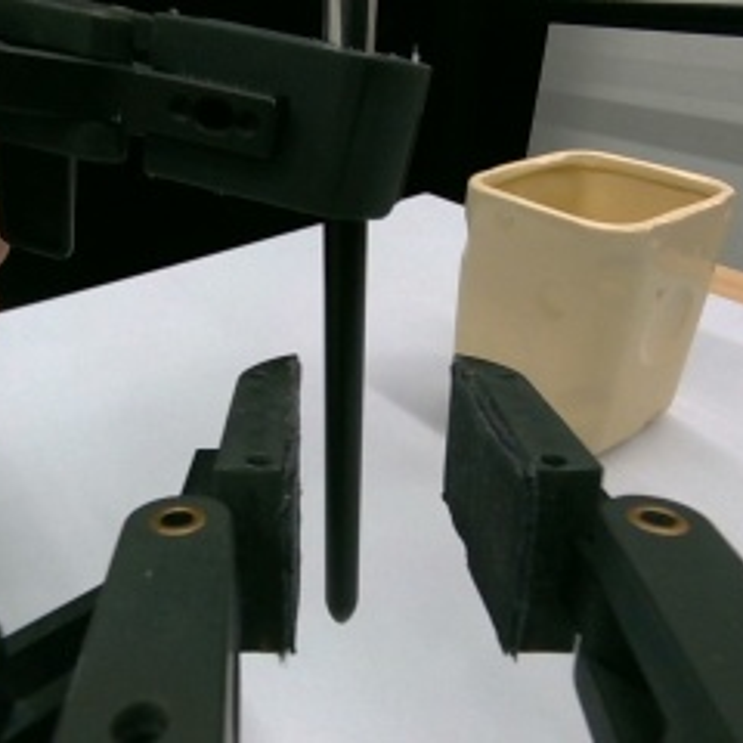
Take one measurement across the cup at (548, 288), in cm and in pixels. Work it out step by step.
Real size ≈ 9.7 cm
Edges: (464, 267), (695, 325)
Apparent size = √((695 - 464)² + (325 - 267)²) = 238 px
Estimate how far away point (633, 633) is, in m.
0.061
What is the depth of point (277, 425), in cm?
8.4
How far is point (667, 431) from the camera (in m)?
0.307
